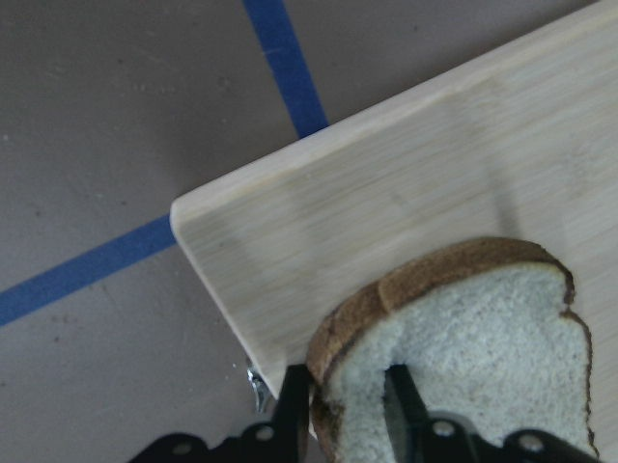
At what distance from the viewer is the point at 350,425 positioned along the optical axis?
149mm

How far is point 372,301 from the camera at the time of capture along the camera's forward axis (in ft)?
0.45

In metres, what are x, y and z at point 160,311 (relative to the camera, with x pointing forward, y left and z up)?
(0.146, 0.050, -0.027)

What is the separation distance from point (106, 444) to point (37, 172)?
0.341ft

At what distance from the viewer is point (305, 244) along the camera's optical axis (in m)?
0.13

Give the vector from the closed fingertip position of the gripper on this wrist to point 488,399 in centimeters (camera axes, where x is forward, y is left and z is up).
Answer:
(0.2, -5.2, -0.2)

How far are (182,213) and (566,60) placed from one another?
0.12 meters

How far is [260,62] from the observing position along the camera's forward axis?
12.3 centimetres

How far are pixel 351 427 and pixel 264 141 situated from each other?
0.10m

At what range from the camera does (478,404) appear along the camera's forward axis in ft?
0.53

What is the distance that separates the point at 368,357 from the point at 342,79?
85mm

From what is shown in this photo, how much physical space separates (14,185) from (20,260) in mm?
23

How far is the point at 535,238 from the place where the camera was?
0.15 meters

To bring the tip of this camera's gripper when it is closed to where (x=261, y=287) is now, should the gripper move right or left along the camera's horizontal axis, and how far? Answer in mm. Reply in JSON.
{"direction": "left", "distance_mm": 27}

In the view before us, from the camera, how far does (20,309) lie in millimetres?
135

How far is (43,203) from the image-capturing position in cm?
12.4

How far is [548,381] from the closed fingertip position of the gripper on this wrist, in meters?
0.08

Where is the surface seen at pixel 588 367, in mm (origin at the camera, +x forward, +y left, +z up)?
(167, -103, -52)

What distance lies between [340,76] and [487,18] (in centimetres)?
4.8

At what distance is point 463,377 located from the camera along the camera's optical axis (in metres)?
0.15

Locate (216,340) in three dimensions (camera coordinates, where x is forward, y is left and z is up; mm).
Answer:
(157, 34, -40)
